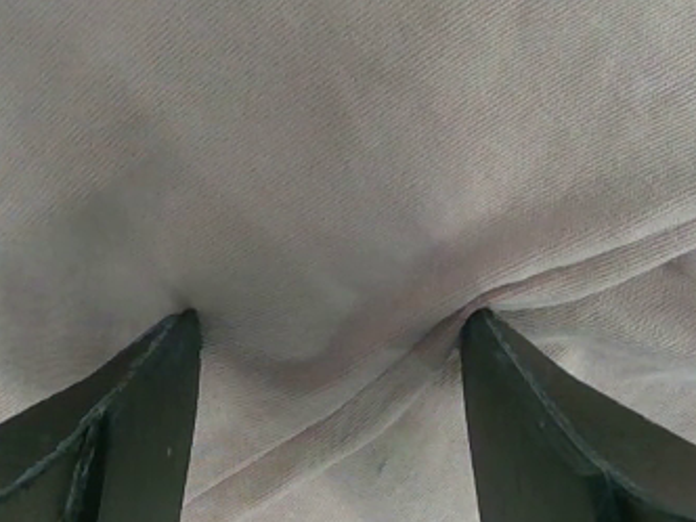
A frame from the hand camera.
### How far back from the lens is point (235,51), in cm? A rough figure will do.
12 centimetres

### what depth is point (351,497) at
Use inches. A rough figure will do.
7 inches

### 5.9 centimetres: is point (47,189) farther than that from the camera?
yes

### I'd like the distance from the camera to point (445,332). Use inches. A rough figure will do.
6 inches

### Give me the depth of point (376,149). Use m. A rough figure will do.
0.13 metres

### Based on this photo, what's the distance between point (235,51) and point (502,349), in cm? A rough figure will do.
6 centimetres

